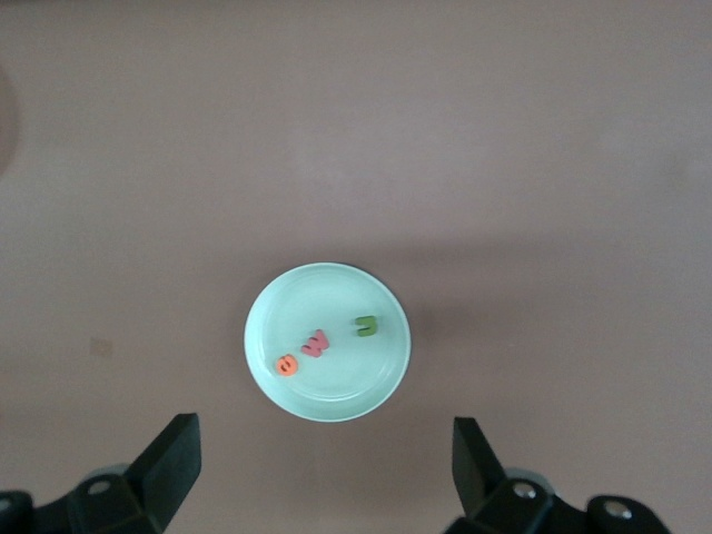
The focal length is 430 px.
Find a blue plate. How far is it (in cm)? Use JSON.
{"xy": [342, 381], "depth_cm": 53.9}
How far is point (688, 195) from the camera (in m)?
0.486
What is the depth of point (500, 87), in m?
0.480
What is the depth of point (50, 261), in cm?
54.5
